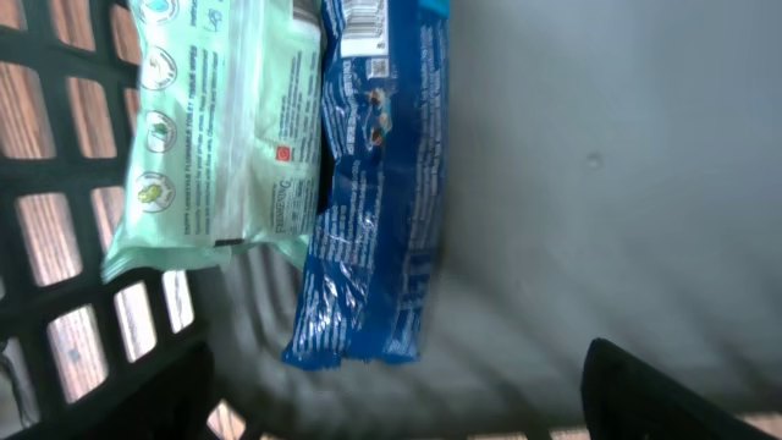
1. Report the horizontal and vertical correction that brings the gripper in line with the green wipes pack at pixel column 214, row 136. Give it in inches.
left by 2.3 in, then up by 1.6 in
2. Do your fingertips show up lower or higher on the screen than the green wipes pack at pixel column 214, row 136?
lower
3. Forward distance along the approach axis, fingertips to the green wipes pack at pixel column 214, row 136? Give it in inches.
2.3 in
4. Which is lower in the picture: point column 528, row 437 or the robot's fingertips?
point column 528, row 437
